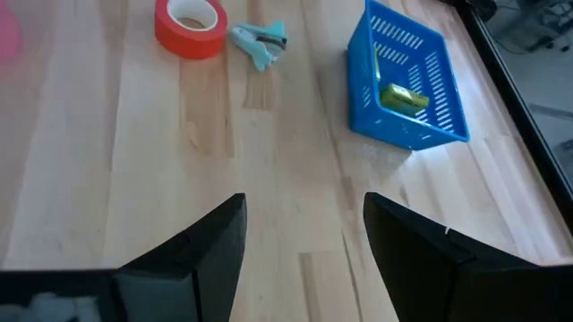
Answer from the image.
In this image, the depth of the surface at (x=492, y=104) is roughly 18 in.
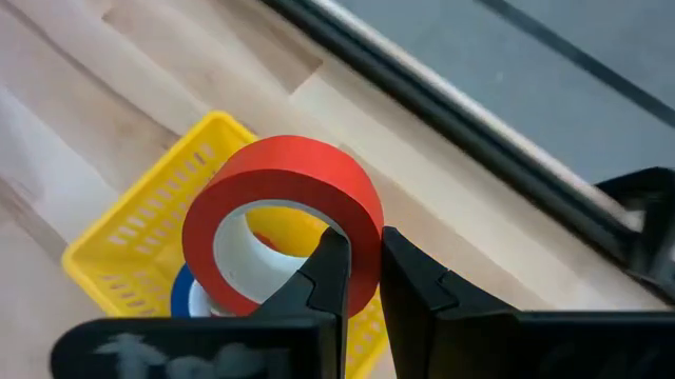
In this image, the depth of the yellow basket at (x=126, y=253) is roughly 8 in.
